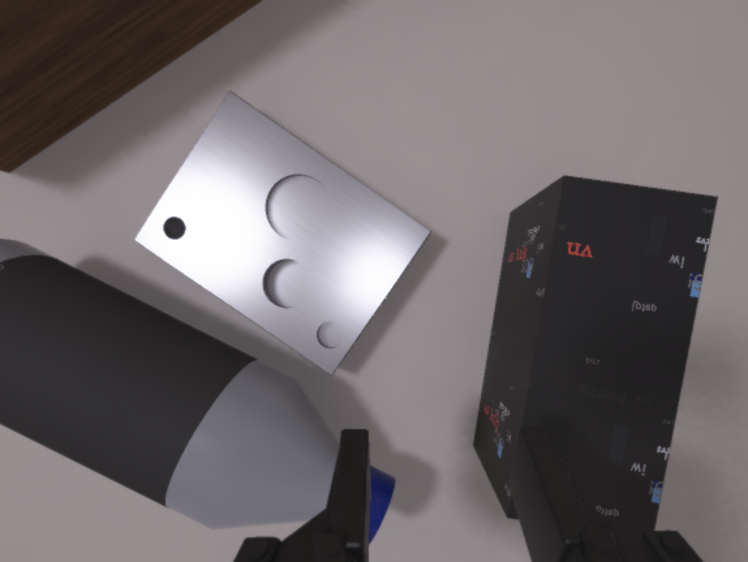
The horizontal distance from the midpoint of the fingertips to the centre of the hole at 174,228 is 13.9 centimetres.
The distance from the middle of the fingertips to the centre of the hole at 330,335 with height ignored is 5.3 centimetres.
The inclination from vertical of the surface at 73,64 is 0 degrees.
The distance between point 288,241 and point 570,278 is 12.0 centimetres.
